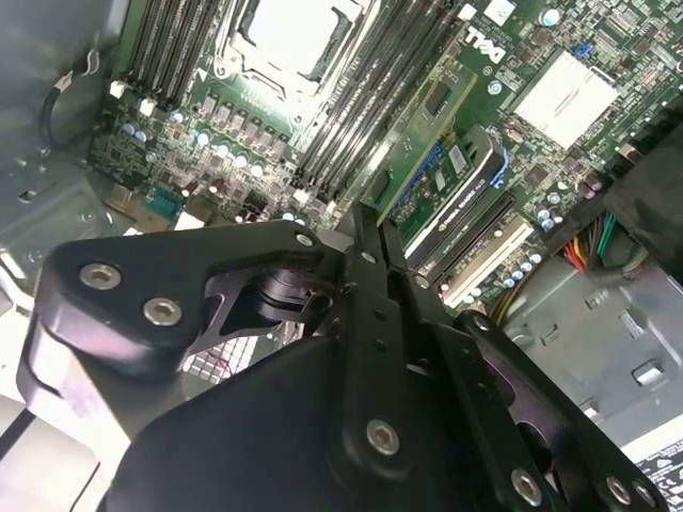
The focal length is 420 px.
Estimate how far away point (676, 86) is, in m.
0.25
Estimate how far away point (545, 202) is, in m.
0.29
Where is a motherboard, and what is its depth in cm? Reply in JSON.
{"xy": [467, 117], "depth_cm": 26.7}
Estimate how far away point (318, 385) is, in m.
0.08
